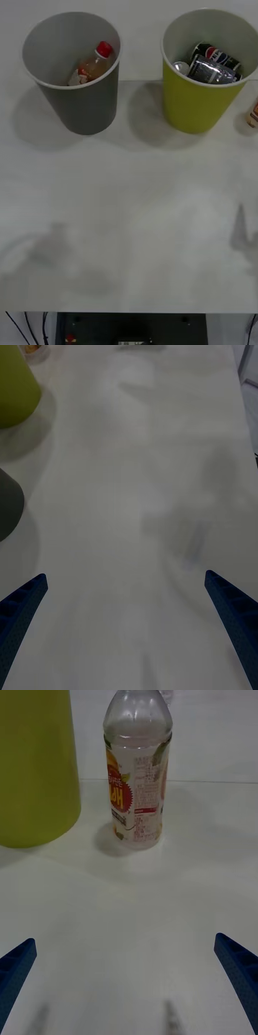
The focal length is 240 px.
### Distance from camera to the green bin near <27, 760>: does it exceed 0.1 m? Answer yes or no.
Yes.

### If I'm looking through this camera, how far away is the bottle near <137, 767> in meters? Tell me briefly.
About 0.24 m from the camera.

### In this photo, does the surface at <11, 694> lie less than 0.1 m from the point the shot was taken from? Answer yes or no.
No.

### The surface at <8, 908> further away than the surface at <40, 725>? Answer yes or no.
Yes.

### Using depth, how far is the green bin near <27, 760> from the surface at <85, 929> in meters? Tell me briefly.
About 0.19 m.

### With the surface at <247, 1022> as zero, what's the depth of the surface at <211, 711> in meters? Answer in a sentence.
Depth difference is 0.44 m.

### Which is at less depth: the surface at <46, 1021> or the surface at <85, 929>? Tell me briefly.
The surface at <46, 1021>.

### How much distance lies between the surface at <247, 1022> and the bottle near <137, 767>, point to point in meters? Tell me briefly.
approx 0.25 m

